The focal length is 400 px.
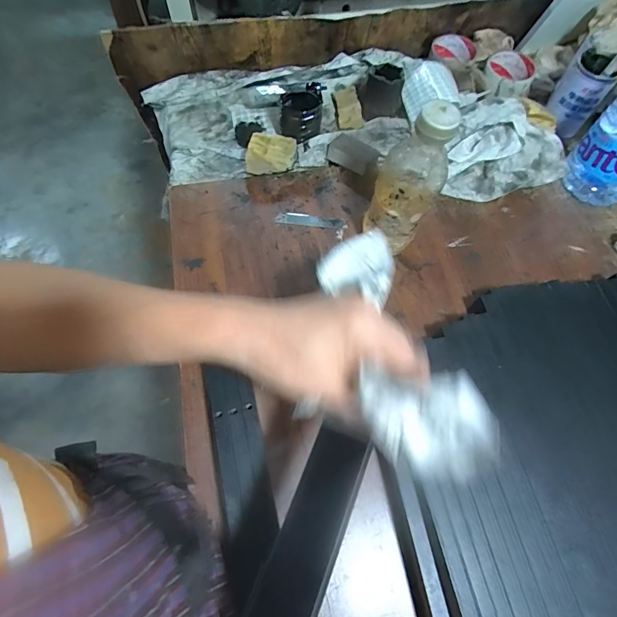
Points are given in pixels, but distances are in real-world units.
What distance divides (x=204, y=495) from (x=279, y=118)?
56.1cm

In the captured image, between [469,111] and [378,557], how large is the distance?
1.904 ft

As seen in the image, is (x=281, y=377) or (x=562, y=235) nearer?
(x=281, y=377)

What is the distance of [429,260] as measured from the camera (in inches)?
21.50

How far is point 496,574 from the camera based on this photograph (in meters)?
0.37

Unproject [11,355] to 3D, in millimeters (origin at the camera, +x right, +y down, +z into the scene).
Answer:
(-211, 33, 283)

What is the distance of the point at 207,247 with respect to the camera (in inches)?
21.39

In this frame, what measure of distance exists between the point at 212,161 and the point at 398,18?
0.37 metres

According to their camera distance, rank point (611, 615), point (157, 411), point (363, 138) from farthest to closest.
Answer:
point (157, 411), point (363, 138), point (611, 615)

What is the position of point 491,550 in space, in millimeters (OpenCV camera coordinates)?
(173, 228, 377)

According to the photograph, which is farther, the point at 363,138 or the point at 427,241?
the point at 363,138

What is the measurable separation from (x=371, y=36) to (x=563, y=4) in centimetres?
30.8

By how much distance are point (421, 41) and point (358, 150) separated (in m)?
0.28

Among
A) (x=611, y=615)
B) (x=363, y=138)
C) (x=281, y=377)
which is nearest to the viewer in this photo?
(x=281, y=377)

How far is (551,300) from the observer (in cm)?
47.0

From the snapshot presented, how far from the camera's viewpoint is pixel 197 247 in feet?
1.79

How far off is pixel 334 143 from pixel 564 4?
44.5 cm

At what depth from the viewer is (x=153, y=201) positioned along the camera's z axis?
5.615 ft

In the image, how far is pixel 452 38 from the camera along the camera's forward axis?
687 mm

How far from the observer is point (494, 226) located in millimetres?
575

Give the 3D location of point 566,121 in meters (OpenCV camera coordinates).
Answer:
(0.397, -0.288, 0.614)

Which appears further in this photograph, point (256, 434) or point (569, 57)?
point (569, 57)

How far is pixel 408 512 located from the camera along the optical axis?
39.1 cm
